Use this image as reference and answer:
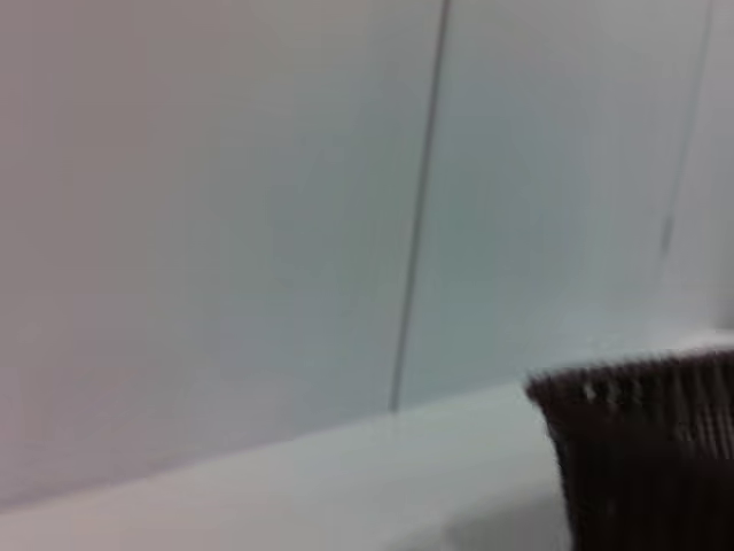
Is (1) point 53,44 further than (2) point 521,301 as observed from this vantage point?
No

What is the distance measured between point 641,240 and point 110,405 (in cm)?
54.4

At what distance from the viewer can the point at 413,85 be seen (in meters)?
0.490

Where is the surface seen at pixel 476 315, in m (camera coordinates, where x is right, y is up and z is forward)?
(0.101, -0.032, 0.602)

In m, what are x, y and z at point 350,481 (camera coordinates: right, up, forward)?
(-0.006, -0.136, 0.469)

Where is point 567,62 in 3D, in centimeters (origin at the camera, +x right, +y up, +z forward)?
(17.1, 17.8, 57.9)

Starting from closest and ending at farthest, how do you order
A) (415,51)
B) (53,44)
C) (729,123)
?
(53,44) → (415,51) → (729,123)

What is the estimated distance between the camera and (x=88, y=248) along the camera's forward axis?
381 millimetres

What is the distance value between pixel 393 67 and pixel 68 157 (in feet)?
0.726

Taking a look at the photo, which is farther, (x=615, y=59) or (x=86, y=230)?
(x=615, y=59)

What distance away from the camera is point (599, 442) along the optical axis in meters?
0.315

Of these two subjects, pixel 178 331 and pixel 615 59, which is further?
pixel 615 59

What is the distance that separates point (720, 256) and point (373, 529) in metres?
0.621

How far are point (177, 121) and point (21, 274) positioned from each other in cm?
11.6

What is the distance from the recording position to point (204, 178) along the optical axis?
1.339ft

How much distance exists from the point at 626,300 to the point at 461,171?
30.1cm

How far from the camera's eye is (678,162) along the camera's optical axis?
72.3 cm

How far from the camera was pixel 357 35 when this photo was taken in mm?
444

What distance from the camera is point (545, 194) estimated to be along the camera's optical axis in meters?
0.611

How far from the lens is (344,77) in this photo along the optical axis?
44.5 centimetres

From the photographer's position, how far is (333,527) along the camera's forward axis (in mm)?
415

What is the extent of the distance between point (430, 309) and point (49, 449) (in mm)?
294

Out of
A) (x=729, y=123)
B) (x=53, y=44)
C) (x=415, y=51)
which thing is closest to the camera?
(x=53, y=44)
